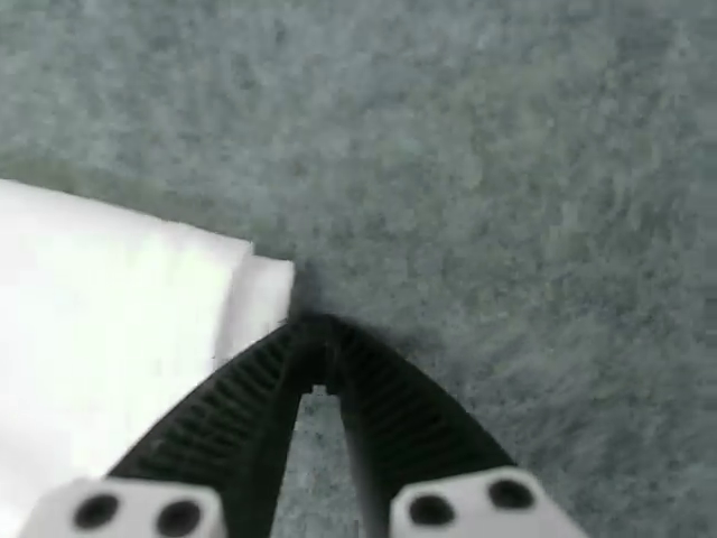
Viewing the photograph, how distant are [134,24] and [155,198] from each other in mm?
34

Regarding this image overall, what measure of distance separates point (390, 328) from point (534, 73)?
2.45 inches

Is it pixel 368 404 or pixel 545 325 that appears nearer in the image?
pixel 368 404

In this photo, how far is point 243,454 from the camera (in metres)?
0.084

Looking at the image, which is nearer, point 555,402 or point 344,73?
point 344,73

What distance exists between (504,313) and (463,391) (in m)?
0.022

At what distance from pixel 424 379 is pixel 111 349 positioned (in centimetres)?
7.1

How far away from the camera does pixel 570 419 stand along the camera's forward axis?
0.126 metres

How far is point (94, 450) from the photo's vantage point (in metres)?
0.122

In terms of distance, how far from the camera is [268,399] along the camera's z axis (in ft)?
0.316

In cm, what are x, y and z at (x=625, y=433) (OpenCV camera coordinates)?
(6.9, 4.3, 12.8)

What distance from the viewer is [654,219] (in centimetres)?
11.3

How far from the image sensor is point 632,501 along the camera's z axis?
13.4cm

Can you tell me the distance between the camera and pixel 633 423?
12.7cm

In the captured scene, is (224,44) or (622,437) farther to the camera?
(622,437)

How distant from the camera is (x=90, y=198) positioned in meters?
0.109

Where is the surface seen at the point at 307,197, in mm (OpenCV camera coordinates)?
(-10, -14, 110)

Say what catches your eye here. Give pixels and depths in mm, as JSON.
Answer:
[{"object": "white shirt", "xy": [112, 291], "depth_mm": 112}]
